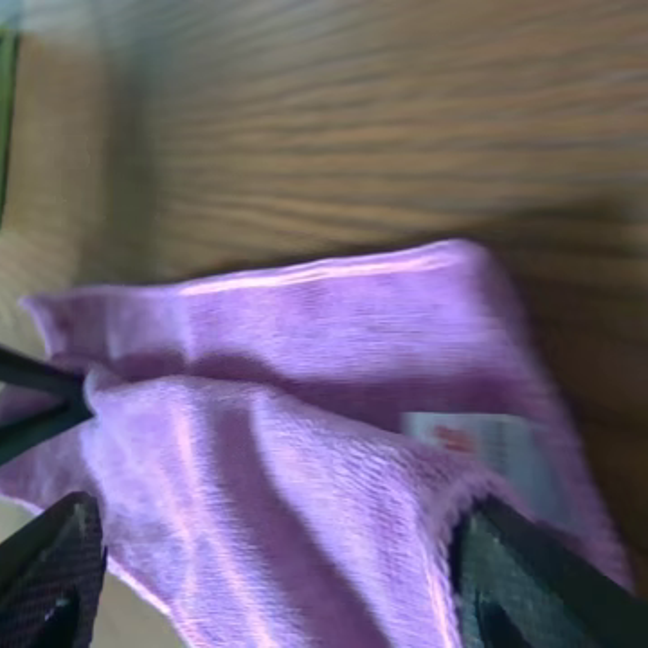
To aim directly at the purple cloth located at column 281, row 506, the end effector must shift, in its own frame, down.
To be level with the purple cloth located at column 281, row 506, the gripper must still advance 5.9 cm.
